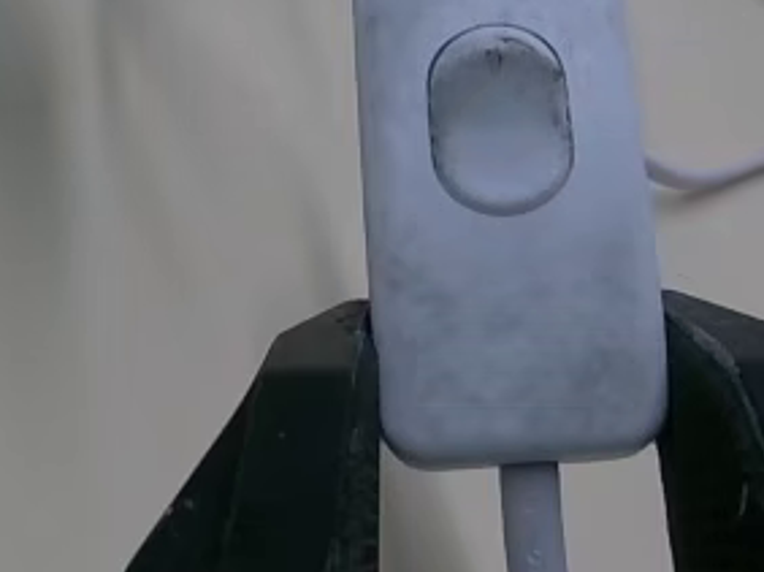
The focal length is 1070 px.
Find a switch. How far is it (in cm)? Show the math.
Location: (505, 161)
Edges: (491, 27), (508, 216)
Apparent size = √((508 − 491)² + (216 − 27)²) = 190 px
True size ≈ 1.6 cm
Distance from the camera = focal length × true size / apparent size = 1070 × 1.6 / 190 = 9.0 cm
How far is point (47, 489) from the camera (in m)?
0.15
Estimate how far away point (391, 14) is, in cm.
9.2
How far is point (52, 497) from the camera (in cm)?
15.2
